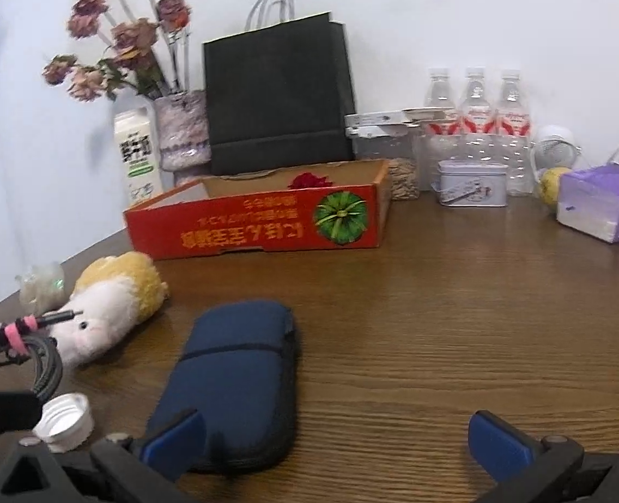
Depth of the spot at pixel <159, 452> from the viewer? about 9.7cm
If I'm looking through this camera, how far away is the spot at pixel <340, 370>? about 23.9cm
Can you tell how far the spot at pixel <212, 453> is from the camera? about 15.8cm
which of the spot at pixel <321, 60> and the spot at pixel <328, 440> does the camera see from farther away the spot at pixel <321, 60>
